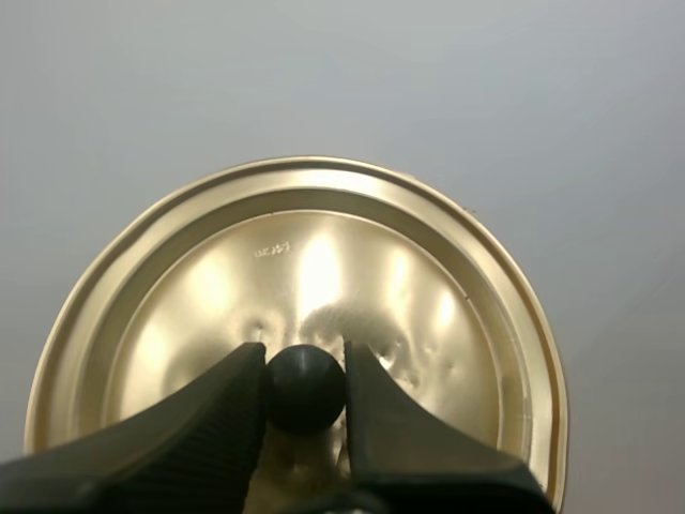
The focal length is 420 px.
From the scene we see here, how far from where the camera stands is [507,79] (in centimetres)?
36.5

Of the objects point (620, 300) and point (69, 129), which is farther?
point (620, 300)

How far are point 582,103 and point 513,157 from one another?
0.270ft

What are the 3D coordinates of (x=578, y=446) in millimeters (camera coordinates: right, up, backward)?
(254, -212, -459)

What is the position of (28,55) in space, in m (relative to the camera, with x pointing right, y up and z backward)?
(-0.247, 0.154, -0.317)

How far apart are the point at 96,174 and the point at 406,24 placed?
28.5 cm

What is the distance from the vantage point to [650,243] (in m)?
0.418

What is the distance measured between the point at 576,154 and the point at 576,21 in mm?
115

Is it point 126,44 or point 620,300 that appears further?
point 620,300

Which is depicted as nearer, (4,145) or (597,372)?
(4,145)

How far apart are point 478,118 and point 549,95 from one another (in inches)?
2.77

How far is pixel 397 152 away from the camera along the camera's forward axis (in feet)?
1.183

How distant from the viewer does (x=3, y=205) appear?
329 millimetres

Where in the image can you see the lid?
(311, 258)

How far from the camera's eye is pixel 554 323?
1.367 ft

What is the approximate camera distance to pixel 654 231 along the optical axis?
415 mm

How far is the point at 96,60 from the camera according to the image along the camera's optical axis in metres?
0.325

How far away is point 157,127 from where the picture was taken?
13.34 inches
